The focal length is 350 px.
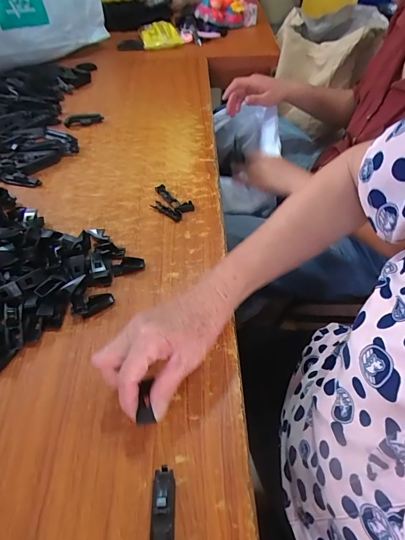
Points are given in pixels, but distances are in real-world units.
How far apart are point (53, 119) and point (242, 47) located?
2.256ft

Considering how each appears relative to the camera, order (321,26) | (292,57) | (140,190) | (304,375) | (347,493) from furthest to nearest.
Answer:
(321,26) → (292,57) → (140,190) → (304,375) → (347,493)

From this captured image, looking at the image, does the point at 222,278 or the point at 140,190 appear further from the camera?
the point at 140,190

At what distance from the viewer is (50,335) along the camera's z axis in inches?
15.72

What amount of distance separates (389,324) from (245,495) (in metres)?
0.190

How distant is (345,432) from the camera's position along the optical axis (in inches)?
10.82

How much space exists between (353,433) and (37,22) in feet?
3.156

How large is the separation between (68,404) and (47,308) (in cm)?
11.0

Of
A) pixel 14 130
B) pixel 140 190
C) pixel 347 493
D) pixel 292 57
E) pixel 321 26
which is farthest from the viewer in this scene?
pixel 321 26

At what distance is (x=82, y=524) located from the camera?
0.946 ft

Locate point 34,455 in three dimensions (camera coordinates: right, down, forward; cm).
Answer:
(-15.5, 17.1, 32.0)

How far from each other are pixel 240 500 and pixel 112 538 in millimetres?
109

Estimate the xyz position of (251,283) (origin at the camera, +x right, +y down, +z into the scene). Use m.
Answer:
(0.048, 0.013, 0.335)

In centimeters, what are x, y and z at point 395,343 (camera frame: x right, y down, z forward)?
(12.8, 4.9, 23.0)

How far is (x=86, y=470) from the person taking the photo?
0.312m

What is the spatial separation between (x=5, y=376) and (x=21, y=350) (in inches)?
1.20

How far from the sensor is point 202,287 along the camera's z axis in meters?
0.328

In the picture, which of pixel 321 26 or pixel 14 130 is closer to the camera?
pixel 14 130

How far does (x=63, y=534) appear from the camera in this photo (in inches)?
11.20

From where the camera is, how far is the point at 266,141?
0.746 meters

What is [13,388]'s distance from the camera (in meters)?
0.358

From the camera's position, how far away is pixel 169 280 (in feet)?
1.468

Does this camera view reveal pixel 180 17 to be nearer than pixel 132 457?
No
